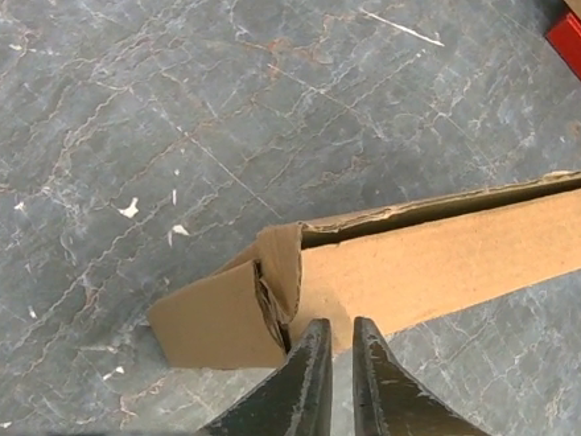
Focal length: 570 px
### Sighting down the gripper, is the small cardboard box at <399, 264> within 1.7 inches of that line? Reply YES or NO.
YES

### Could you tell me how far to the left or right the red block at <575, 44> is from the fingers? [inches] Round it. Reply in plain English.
Measured sideways from the fingers, the position of the red block at <575, 44> is 7 inches to the right.

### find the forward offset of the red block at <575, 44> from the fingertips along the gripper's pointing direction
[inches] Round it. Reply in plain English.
For the fingertips to be even with the red block at <575, 44>, the arm must advance 14 inches.

